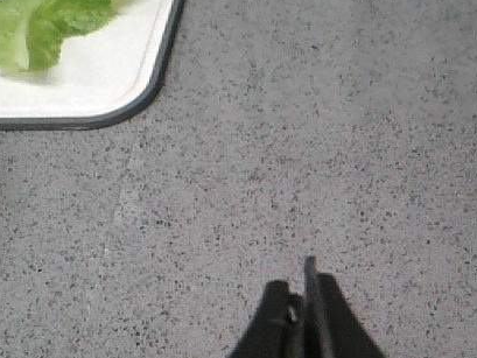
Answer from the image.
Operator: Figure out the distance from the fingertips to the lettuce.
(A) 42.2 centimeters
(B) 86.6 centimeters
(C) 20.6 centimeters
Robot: A
